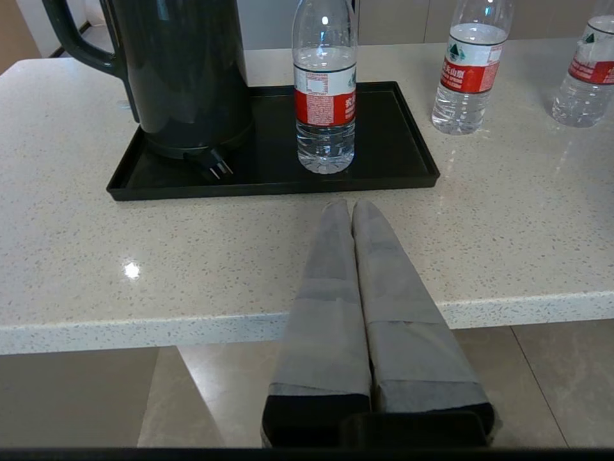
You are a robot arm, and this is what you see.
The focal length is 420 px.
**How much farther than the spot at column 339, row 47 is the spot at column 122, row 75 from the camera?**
7.9 cm.

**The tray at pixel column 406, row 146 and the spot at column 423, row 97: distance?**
15.5 cm.

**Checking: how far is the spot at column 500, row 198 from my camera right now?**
43.6 cm.

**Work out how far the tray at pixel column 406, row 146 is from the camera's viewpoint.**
50.8 cm.

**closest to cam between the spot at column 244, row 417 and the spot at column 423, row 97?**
The spot at column 423, row 97.

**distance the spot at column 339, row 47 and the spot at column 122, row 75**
24.6 cm.

